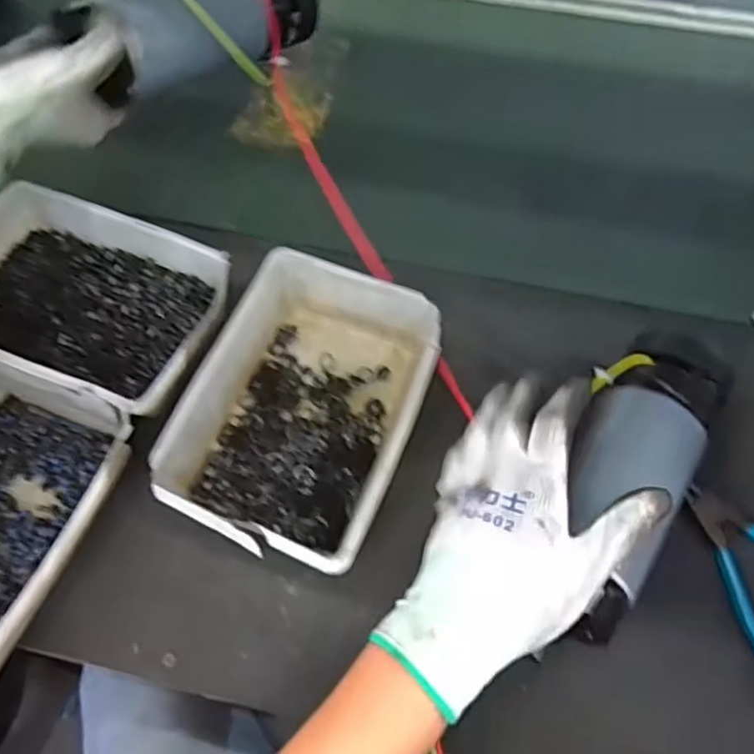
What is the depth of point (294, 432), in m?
0.424
